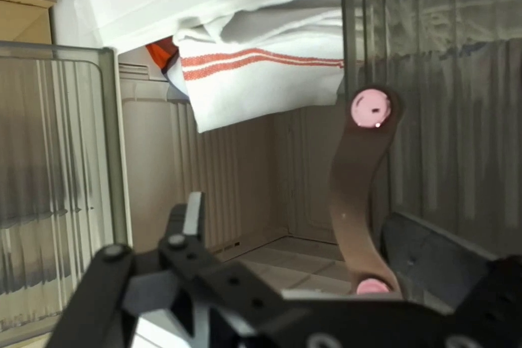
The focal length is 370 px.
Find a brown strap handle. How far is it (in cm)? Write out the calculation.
Location: (375, 108)
Opposite edges: (363, 280), (366, 88)
Apparent size = sqrt((366 - 363)^2 + (280 - 88)^2) = 192 px
Actual size: about 7.7 cm
Distance from the camera = focal length * actual size / apparent size = 370 * 7.7 / 192 = 14.8 cm
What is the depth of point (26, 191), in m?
0.257
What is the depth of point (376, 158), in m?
0.139
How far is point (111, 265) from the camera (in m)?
0.106
